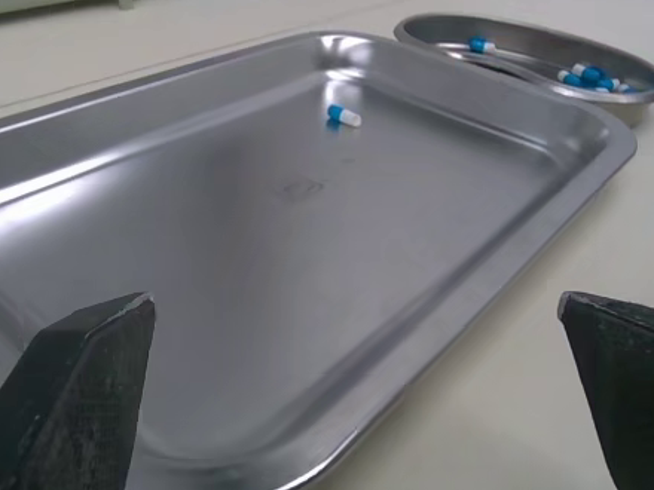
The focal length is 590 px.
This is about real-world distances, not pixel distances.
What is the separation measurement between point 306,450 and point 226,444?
3.0 centimetres

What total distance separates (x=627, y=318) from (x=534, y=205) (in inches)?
7.52

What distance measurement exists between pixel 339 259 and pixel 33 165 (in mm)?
145

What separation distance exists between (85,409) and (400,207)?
204mm

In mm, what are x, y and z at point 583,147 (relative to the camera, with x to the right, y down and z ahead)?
(129, -49, 299)

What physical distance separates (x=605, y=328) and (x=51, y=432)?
7.6 cm

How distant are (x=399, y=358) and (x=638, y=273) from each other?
132 millimetres

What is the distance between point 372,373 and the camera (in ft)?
0.498

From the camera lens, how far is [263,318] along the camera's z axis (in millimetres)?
196

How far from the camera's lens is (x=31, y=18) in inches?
17.22

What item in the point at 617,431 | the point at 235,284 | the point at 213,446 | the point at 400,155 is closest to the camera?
the point at 617,431

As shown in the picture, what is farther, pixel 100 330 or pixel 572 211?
pixel 572 211

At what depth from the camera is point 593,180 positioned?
0.247 m

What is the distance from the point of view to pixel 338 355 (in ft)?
0.602

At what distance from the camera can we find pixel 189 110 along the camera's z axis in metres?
0.317

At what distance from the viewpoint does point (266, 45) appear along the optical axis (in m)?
0.361

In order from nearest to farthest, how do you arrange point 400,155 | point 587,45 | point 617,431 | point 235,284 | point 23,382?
point 23,382, point 617,431, point 235,284, point 400,155, point 587,45

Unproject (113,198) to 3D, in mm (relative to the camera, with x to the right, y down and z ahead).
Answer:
(-91, -20, 249)

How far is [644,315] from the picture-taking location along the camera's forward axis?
0.270 ft

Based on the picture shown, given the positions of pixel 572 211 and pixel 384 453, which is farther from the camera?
pixel 572 211

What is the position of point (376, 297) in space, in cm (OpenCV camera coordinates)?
(1.8, 1.9, 20.9)

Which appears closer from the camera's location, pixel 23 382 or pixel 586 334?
pixel 23 382

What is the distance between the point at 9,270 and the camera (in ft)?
0.671
